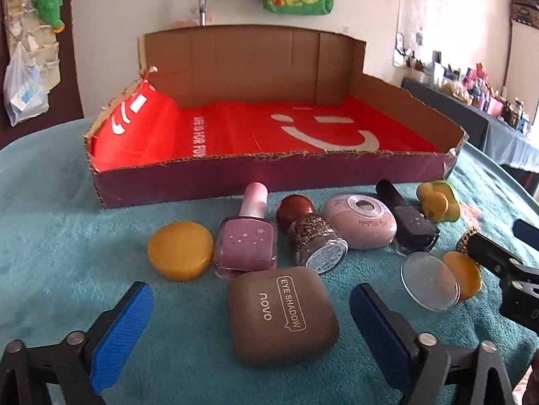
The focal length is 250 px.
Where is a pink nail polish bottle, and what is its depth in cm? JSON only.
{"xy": [246, 240], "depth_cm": 13.8}
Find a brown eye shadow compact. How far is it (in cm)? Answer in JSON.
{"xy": [280, 315], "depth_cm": 10.3}
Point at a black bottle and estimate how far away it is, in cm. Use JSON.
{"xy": [409, 220], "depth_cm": 15.4}
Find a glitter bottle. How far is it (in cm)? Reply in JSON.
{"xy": [311, 235], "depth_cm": 13.5}
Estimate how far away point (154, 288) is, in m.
0.13
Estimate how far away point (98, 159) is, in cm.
15.4
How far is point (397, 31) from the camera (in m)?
0.95
